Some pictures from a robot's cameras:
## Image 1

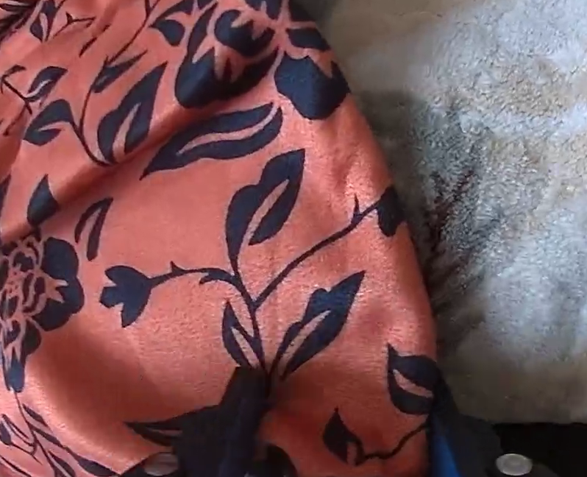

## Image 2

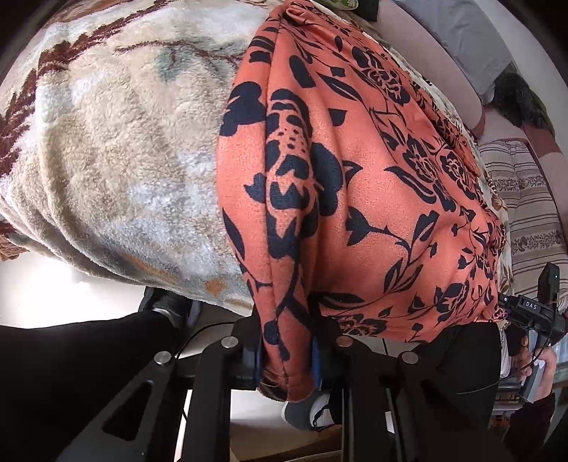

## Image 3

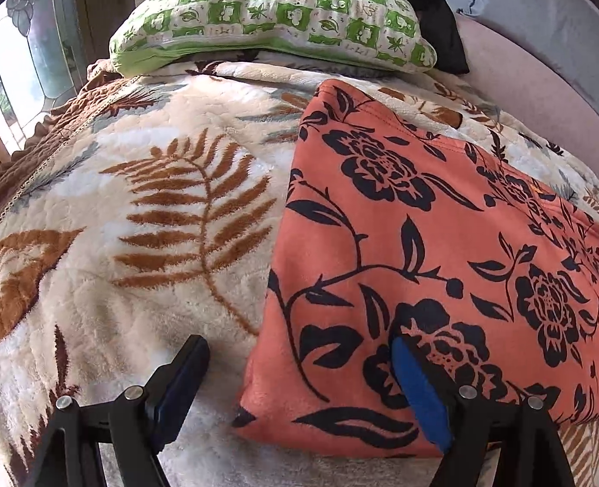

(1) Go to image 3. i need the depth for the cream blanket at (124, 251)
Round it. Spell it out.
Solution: thirteen centimetres
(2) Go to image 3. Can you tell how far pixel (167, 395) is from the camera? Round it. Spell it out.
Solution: seven centimetres
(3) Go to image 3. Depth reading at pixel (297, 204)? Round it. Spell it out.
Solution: twelve centimetres
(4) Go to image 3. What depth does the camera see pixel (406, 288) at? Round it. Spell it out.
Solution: eleven centimetres
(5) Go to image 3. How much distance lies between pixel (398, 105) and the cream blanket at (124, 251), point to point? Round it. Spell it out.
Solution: twenty-nine centimetres
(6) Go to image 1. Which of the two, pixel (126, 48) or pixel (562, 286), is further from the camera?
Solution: pixel (126, 48)
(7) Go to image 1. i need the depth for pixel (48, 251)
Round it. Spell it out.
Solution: fifteen centimetres
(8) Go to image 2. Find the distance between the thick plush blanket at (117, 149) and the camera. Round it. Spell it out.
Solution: six centimetres
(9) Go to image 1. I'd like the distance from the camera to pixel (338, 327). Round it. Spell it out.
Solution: eleven centimetres
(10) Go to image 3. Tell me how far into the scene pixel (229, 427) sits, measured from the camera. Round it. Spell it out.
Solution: nine centimetres
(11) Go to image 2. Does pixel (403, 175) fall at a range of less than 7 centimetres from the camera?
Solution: no
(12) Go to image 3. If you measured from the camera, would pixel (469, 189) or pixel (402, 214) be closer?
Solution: pixel (402, 214)
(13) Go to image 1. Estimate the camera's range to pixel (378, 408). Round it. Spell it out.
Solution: ten centimetres
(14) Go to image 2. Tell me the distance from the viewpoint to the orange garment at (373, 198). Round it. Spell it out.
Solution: ten centimetres
